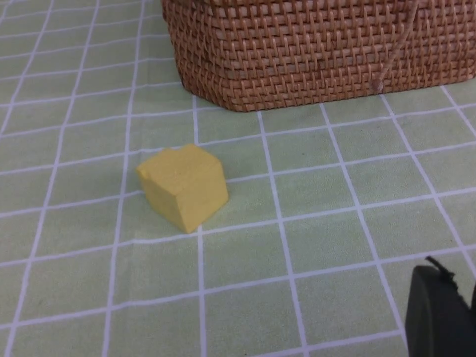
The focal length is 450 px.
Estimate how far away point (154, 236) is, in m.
0.263
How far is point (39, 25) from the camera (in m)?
0.448
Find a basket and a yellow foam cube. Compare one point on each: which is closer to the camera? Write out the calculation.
Basket: pixel (335, 50), depth ≈ 31.1 cm
Yellow foam cube: pixel (181, 186), depth ≈ 24.2 cm
Compare the depths: 24.2 < 31.1
Closer: yellow foam cube
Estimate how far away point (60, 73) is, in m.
0.386
